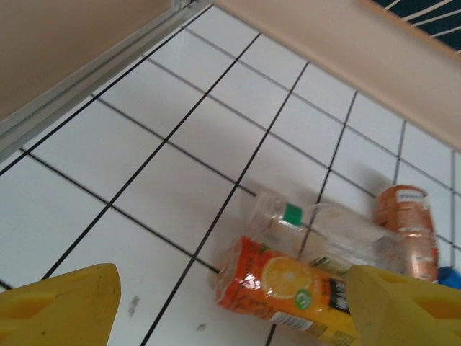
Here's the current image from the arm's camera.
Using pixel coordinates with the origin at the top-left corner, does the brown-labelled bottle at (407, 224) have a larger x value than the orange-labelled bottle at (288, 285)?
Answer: Yes.
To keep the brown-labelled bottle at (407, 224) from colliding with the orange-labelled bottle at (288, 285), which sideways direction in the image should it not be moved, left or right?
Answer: Left.
